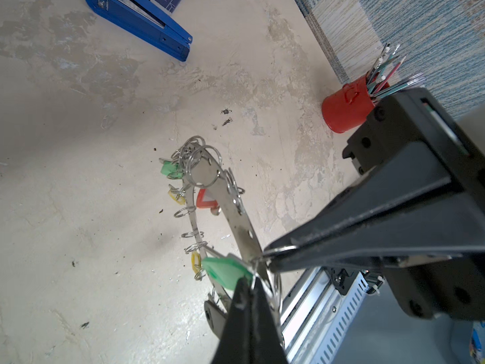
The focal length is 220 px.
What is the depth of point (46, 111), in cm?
28.6
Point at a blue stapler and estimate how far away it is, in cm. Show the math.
Position in the image: (118, 2)
Edge pixels: (130, 32), (152, 2)
Size in pixels = sqrt((152 - 130)^2 + (32 - 2)^2) = 37 px
Physical size: about 5.6 cm
Distance = focal length * physical size / size in pixels = 220 * 5.6 / 37 = 33.3 cm
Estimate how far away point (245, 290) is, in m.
0.08
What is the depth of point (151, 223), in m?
0.31
